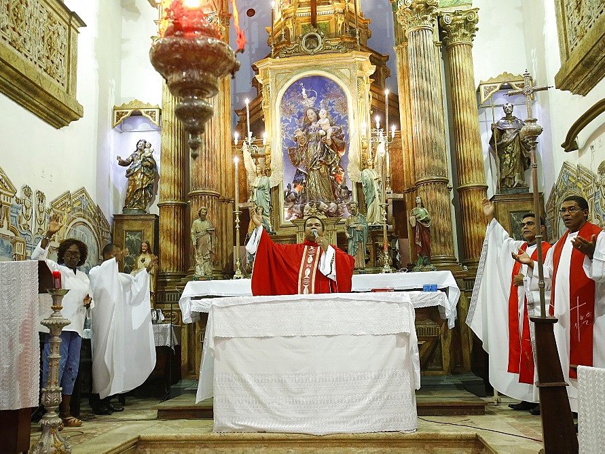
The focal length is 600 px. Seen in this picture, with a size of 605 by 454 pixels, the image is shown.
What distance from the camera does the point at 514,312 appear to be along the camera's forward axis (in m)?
5.72

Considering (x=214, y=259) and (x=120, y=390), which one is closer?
(x=120, y=390)

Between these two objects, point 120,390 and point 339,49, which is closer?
point 120,390

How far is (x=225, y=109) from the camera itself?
369 inches

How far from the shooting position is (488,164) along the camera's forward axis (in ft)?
29.7

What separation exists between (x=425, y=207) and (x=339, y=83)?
94.7 inches

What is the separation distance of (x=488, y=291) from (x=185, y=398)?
3401 mm

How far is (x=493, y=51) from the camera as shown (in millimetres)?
9390

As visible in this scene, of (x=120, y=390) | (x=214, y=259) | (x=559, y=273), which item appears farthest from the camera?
(x=214, y=259)

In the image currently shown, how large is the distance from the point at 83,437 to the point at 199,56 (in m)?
3.24

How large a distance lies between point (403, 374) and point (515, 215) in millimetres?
4743

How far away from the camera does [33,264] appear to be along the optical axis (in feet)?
13.0

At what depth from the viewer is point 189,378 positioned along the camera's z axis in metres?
7.21

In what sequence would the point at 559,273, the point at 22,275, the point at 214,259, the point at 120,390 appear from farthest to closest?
the point at 214,259 > the point at 120,390 > the point at 559,273 > the point at 22,275

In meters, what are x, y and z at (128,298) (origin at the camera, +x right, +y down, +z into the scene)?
(-1.94, 0.79, 6.62)

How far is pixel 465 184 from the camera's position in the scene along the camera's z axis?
343 inches

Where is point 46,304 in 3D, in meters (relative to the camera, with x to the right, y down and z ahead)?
(-1.96, 0.59, 4.54)

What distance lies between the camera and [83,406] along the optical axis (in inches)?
272

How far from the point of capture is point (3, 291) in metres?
4.00

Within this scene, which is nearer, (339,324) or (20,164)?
(339,324)

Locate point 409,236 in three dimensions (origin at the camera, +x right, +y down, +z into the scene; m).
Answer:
(1.54, 0.14, 8.67)

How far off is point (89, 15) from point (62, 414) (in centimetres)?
594

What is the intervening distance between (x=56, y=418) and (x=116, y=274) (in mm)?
2729
